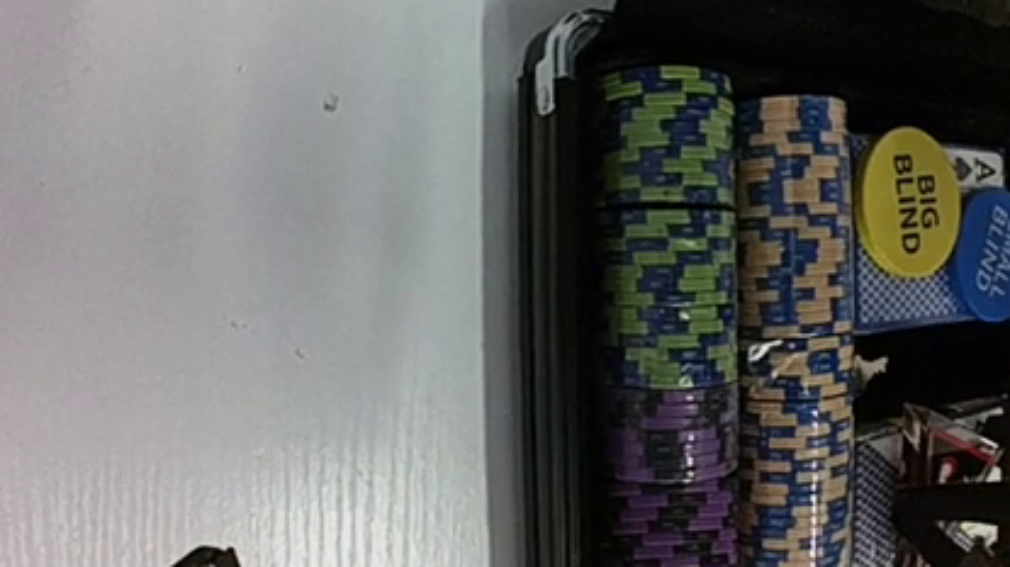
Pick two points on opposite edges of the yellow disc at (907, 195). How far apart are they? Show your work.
Real span: about 4.9 cm
Endpoints: (907, 127), (907, 276)
Span in the image = 276 - 127 = 149 px
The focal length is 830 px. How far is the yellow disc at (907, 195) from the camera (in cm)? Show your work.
Distance = focal length * real span / span in the image = 830 * 4.9 / 149 = 27.3 cm
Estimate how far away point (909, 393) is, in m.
0.281
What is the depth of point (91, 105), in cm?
17.9
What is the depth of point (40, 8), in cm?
17.4
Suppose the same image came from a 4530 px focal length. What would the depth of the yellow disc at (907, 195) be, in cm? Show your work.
Distance = focal length * real span / span in the image = 4530 * 4.9 / 149 = 149.0 cm
